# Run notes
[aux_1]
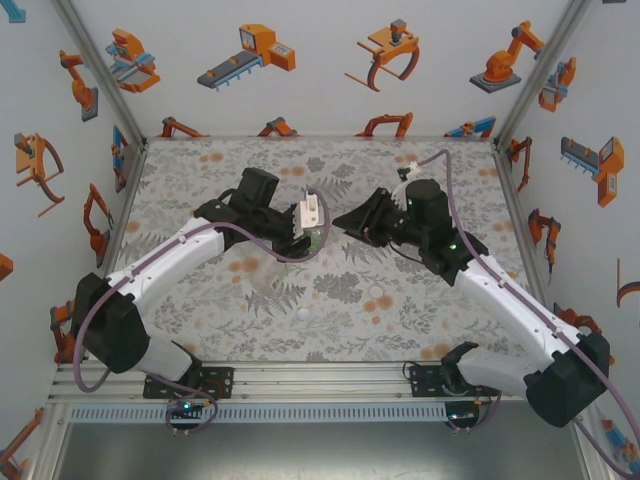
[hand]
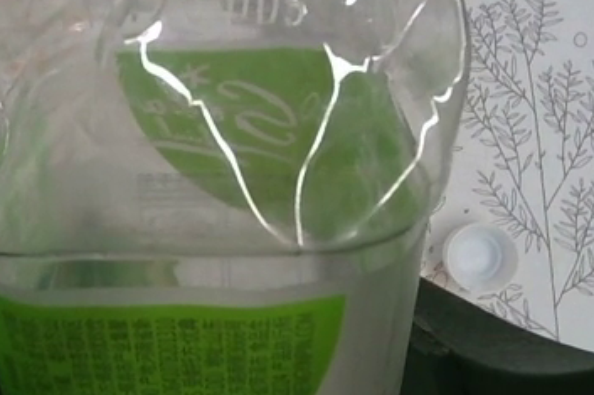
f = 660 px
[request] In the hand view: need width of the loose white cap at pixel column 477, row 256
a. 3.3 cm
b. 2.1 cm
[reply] a
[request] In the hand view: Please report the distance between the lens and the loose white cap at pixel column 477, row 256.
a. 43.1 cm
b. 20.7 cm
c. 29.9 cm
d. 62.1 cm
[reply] c
